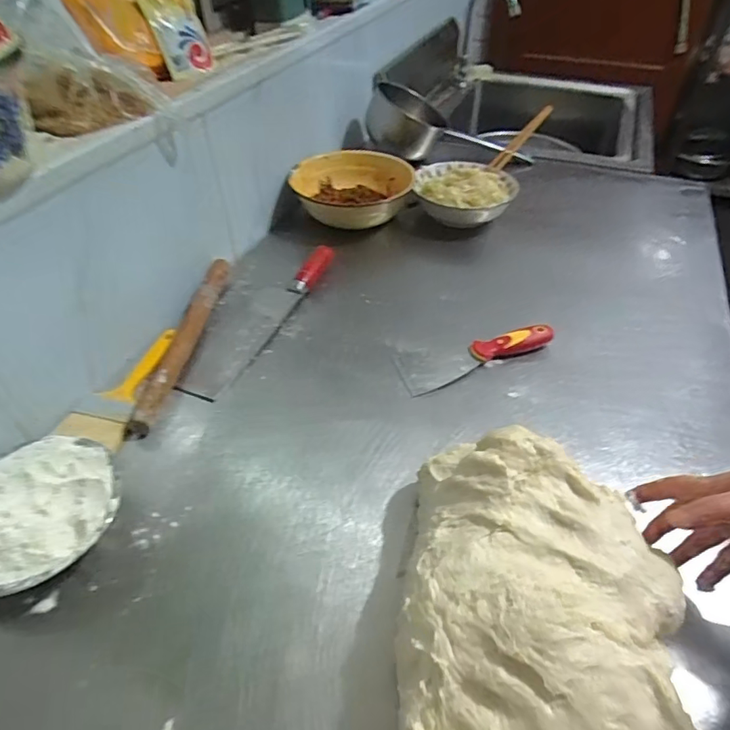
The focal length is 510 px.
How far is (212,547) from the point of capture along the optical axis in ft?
1.530

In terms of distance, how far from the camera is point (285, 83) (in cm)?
81.4

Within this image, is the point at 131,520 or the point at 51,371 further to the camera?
the point at 51,371

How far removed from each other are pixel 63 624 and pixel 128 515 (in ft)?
0.325

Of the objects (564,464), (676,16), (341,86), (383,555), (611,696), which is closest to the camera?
(611,696)

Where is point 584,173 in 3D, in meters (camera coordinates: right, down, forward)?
(0.442, -0.385, 1.025)

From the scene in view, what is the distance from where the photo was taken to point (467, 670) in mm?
311

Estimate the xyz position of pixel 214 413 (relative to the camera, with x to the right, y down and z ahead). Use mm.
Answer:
(-171, 55, 579)

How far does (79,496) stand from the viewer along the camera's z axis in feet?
1.526

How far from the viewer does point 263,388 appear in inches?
23.78

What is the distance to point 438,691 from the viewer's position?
314 millimetres

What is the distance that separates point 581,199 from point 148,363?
0.805 m

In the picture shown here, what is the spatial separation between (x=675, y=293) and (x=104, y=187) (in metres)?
0.772

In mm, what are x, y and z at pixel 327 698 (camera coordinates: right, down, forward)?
(-28, 251, 384)

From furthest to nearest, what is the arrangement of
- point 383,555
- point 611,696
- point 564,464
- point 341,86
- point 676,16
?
point 676,16 → point 341,86 → point 383,555 → point 564,464 → point 611,696

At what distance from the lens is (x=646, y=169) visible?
1.051 metres

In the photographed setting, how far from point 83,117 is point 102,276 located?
6.87 inches

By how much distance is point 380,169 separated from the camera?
0.951 meters

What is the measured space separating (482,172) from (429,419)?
1.698 ft

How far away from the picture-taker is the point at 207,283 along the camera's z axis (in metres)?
0.693

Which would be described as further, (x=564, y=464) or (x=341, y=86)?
(x=341, y=86)

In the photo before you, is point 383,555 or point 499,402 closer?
point 383,555

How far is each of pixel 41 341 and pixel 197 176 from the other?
0.291 metres
